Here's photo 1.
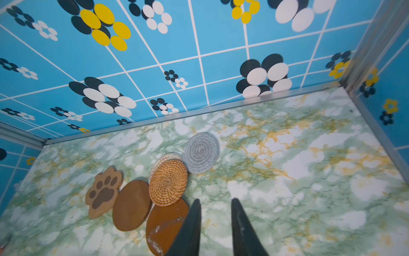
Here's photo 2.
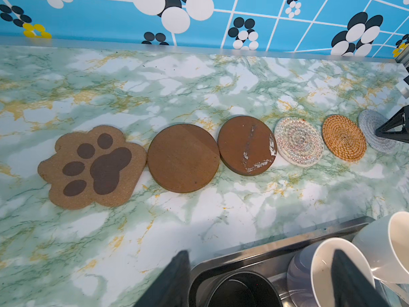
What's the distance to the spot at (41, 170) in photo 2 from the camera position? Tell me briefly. It's 36.2 centimeters away.
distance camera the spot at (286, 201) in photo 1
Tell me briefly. About 29.0 centimeters from the camera.
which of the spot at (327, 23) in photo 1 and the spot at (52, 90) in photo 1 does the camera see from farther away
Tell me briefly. The more distant is the spot at (52, 90) in photo 1.
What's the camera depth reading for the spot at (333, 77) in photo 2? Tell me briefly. 51.1 centimeters from the camera.
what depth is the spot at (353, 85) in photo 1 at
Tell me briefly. It's 38.5 centimeters away.
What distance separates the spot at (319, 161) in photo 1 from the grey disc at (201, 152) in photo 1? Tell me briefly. I get 27.5 centimeters.
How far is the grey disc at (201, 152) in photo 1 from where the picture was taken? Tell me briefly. Looks like 39.0 centimeters.
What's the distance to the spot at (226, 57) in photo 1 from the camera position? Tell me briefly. Roughly 36.2 centimeters.
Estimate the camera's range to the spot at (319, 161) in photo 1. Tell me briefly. Approximately 31.1 centimeters.
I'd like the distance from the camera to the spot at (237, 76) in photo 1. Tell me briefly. About 40.6 centimeters.
